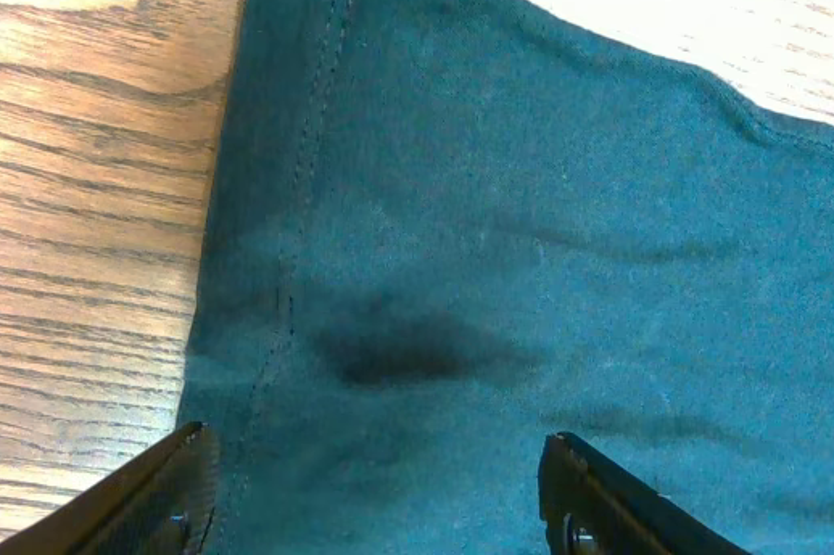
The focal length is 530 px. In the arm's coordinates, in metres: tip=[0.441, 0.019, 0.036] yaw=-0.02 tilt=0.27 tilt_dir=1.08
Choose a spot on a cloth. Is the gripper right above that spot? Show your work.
Cloth: at (540, 246)
Where the gripper would land: (359, 362)
Error right in the image ~ 0.046 m
Error up in the image ~ 0.031 m
Image right, in the arm's axes = (cos(yaw), sin(yaw)) = (cos(-0.02), sin(-0.02)) = (1.000, -0.020)
Image up, in the arm's axes = (-sin(yaw), cos(yaw)) = (0.020, 1.000)
Move = error right * image right + error up * image up = 0.046 * (1.000, -0.020) + 0.031 * (0.020, 1.000) = (0.047, 0.030) m
New position = tip + move = (0.441, 0.019) + (0.047, 0.030) = (0.488, 0.049) m
Distance to move = sqrt(0.047**2 + 0.030**2) = 0.056 m
Lined up (within 0.02 m)? 0.056 >= 0.02, so no
